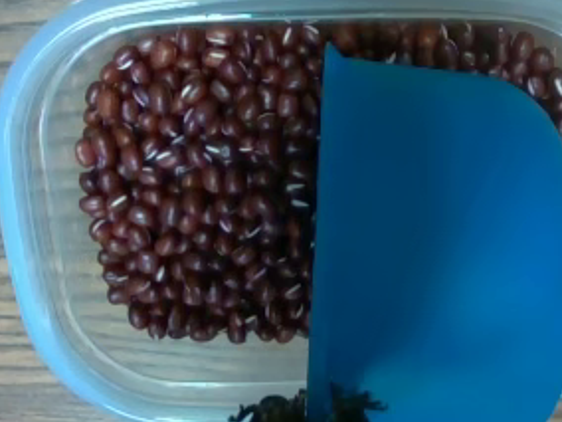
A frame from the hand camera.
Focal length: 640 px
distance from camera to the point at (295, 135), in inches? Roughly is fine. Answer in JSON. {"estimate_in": 7}
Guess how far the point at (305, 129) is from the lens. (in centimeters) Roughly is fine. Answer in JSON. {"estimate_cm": 17}
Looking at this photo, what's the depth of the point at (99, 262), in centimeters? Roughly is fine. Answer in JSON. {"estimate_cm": 18}
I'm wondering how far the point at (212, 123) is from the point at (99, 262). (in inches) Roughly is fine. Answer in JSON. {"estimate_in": 2}
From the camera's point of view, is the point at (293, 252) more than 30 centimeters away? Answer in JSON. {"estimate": false}
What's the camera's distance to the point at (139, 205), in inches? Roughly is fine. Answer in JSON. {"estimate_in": 7}
